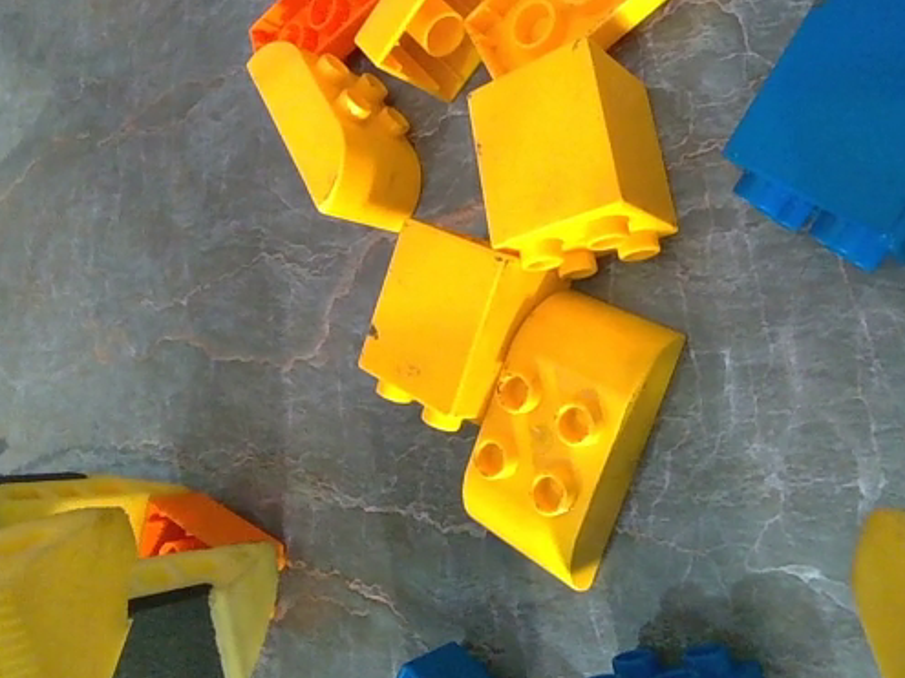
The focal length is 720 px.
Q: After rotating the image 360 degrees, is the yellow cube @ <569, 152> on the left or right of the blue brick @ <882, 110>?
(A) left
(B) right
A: (A)
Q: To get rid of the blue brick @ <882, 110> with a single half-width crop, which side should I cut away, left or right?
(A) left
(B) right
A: (B)
